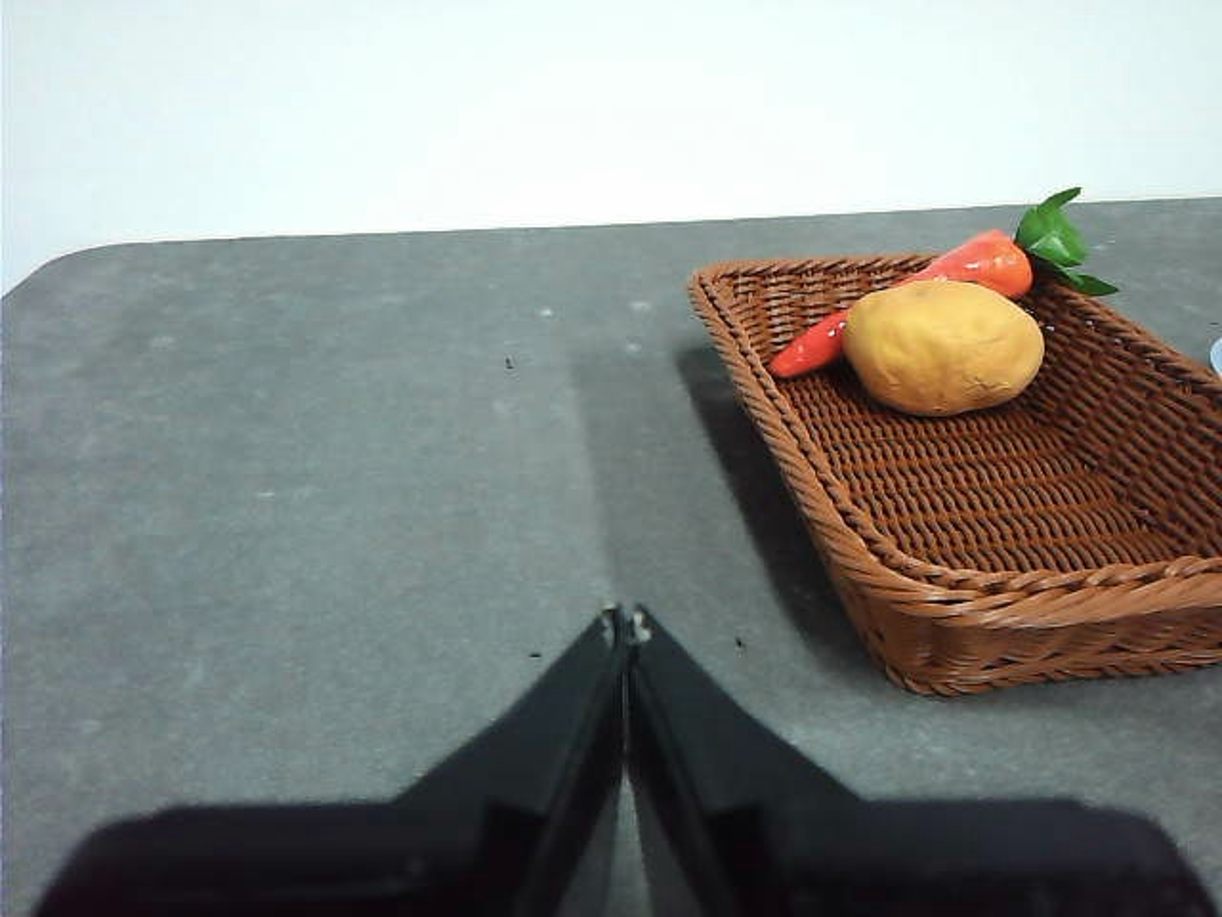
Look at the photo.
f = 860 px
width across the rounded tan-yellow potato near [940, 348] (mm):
90
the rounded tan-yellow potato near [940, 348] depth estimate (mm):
395
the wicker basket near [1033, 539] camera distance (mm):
347
